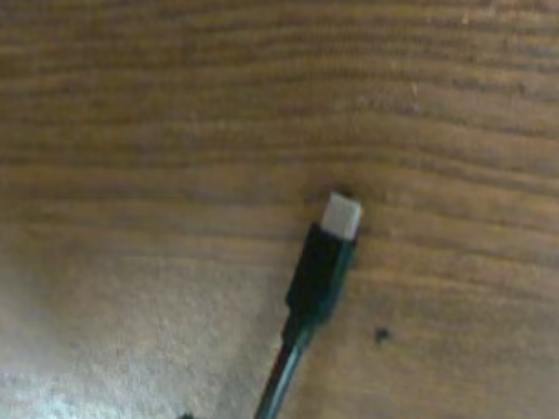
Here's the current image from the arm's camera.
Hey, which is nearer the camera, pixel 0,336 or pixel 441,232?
pixel 441,232
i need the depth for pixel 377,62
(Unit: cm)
12.1cm
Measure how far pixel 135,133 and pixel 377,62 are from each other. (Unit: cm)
6.1cm
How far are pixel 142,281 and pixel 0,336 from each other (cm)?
5.6cm
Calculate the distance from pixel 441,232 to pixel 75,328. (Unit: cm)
10.4cm
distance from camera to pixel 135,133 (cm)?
14.5cm
